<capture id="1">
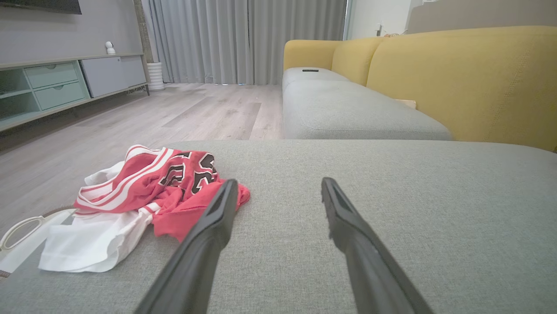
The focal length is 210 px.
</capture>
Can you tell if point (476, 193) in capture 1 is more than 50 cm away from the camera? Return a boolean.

false

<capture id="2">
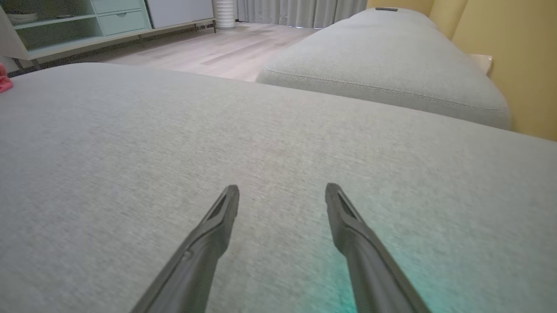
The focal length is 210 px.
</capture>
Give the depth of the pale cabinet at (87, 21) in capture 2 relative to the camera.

It's 155.9 cm away.

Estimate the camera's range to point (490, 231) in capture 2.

Roughly 11.7 cm.

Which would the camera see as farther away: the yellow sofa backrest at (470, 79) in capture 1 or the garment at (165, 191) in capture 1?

the yellow sofa backrest

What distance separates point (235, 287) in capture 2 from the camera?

It's about 9.3 cm away.

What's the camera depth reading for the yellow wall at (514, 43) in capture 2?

49.5 cm from the camera.

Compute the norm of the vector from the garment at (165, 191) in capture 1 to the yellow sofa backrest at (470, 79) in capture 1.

It comes to 99.7 cm.

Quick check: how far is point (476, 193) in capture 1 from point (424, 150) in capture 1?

16.0 cm

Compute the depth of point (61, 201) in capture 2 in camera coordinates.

12.6 cm.

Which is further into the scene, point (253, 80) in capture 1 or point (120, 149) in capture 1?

Point (253, 80) in capture 1, it's more distant.

